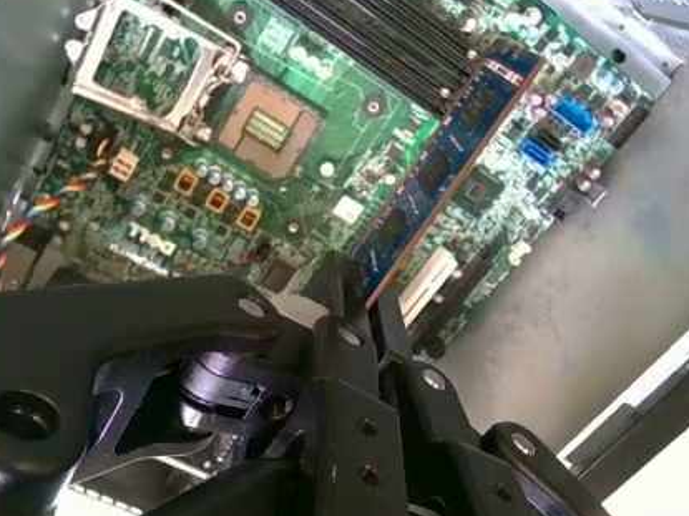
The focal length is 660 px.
Input: Depth estimate for the green motherboard, please. Answer in a sentence.
Output: In camera coordinates, the green motherboard has a depth of 0.337 m.
Input: Depth estimate for the processor chip at [268, 131], please. Answer in a sentence.
Output: In camera coordinates, the processor chip at [268, 131] has a depth of 0.327 m.
Input: gripper aperture needed for the processor chip at [268, 131]? Answer in a sentence.
Output: The breadth of the processor chip at [268, 131] is about 0.040 m.
